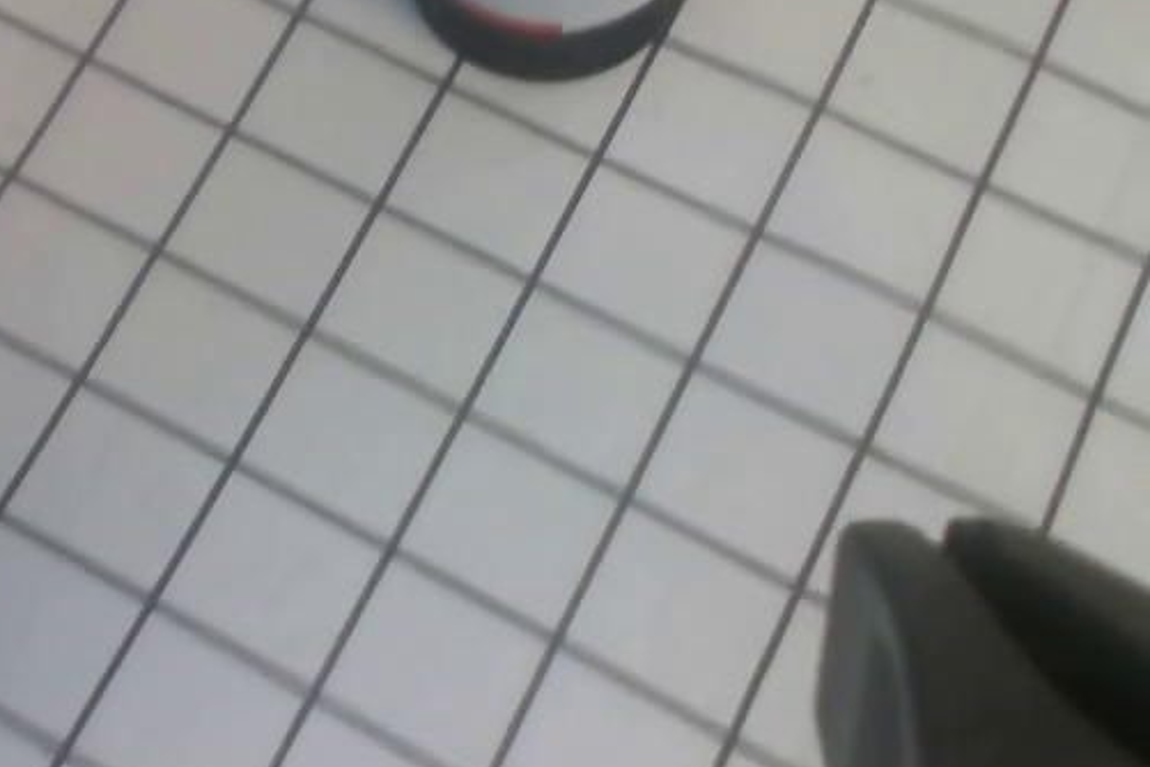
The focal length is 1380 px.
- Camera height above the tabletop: 35.7 cm.
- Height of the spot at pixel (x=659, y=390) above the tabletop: 0.0 cm.
